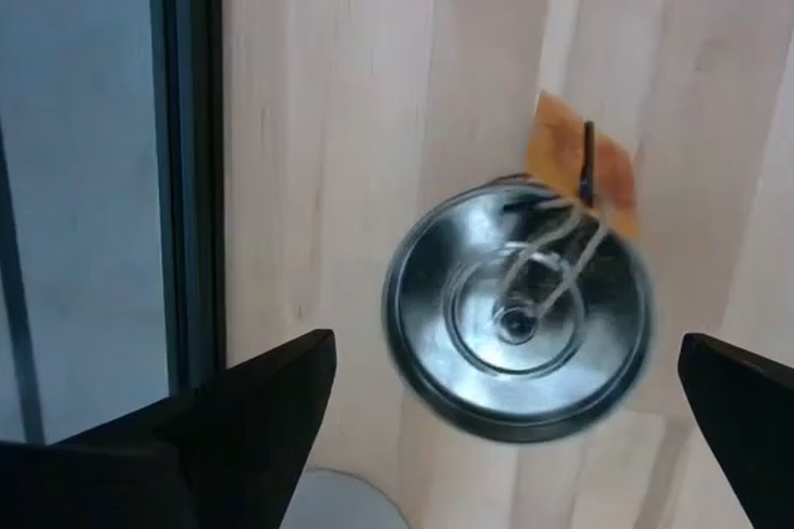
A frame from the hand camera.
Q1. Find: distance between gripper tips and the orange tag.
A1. Estimated at 0.054 m.

